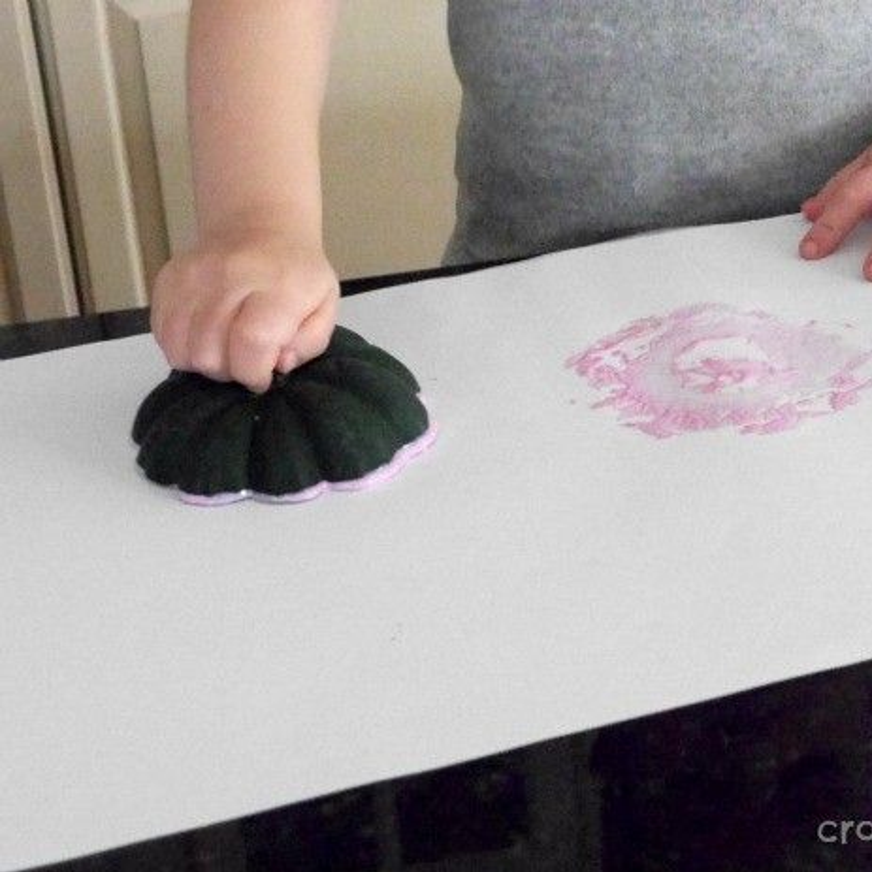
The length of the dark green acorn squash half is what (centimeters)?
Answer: 11.0 cm.
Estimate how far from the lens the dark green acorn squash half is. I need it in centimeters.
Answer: 99.7 cm.
